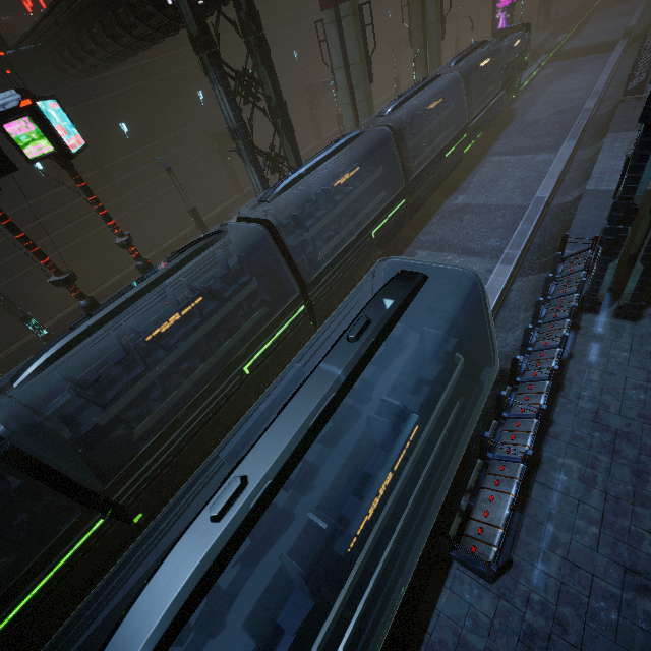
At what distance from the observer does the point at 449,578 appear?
664 cm

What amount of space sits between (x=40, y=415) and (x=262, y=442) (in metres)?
15.5

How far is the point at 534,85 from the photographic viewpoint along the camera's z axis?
31.6 metres

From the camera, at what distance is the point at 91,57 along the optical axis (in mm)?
15492

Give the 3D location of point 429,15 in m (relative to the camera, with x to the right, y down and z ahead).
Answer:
(7.44, -22.09, 23.22)

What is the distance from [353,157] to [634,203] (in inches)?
419

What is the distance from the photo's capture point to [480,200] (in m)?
19.0

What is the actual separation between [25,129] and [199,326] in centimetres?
687

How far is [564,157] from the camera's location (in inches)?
730

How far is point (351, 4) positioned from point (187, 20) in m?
9.83

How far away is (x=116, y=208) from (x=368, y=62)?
18.2 metres

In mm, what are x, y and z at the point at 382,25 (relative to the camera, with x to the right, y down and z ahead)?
(6809, -35490, 38562)

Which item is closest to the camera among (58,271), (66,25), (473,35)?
(58,271)

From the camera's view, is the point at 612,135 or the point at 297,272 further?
the point at 612,135

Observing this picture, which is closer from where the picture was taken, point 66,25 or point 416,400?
point 416,400

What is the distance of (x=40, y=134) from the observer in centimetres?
889

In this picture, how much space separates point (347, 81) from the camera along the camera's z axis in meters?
19.1

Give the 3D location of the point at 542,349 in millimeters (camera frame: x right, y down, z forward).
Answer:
(6119, 674, 9172)

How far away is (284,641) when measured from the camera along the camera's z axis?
4086mm

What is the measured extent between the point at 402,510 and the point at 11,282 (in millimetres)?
23942

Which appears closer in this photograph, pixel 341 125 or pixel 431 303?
pixel 431 303

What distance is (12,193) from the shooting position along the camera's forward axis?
1805 cm

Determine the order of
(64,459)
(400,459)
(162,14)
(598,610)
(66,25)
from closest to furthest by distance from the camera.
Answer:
1. (400,459)
2. (598,610)
3. (64,459)
4. (162,14)
5. (66,25)
